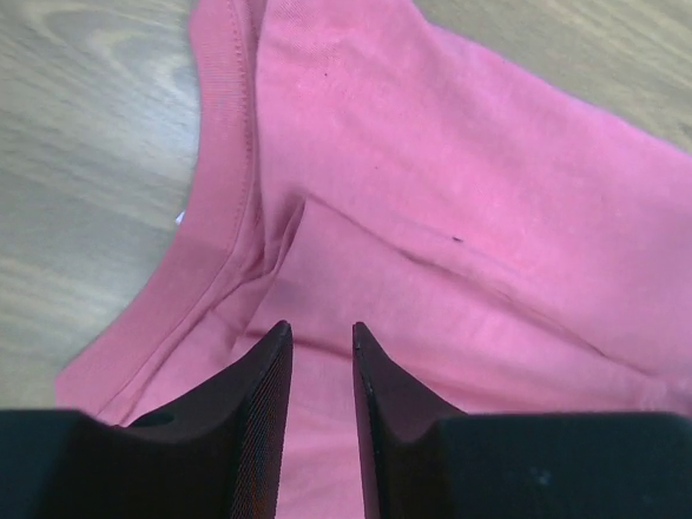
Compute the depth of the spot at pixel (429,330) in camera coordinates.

Approximately 0.206 meters.

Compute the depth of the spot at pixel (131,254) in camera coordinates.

Approximately 0.182 meters.

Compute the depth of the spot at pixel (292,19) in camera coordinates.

Approximately 0.175 meters.

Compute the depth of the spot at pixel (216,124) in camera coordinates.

Approximately 0.180 meters.

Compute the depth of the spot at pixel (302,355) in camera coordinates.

Approximately 0.197 meters.

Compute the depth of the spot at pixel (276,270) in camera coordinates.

Approximately 0.190 meters.

